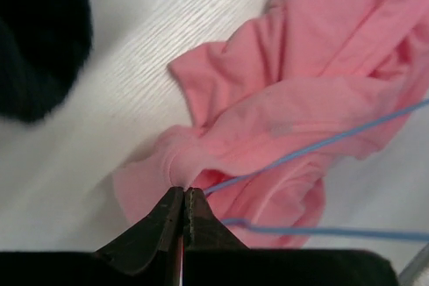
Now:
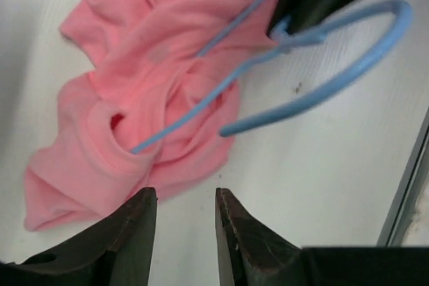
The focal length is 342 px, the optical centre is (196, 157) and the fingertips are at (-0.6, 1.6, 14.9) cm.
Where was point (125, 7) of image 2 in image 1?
[249, 70]
